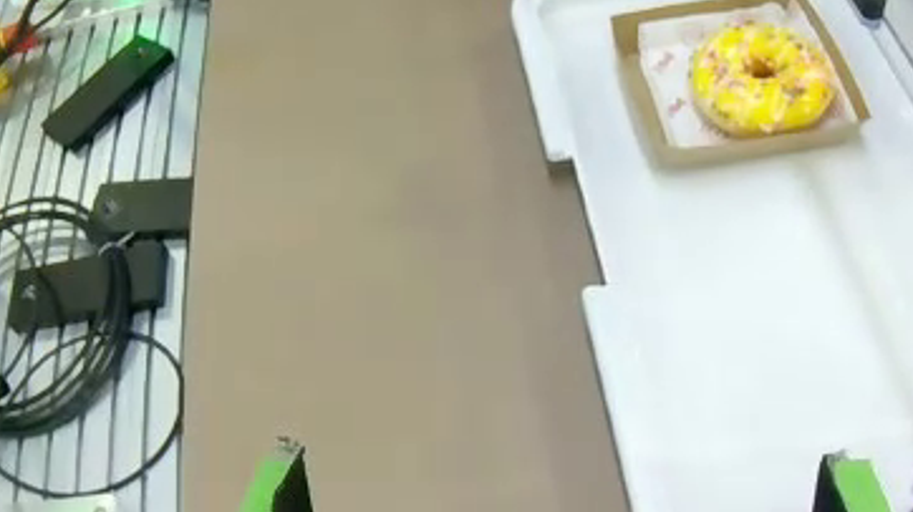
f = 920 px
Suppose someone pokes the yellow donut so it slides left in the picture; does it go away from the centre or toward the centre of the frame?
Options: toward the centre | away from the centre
toward the centre
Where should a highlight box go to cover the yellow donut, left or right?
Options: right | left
right
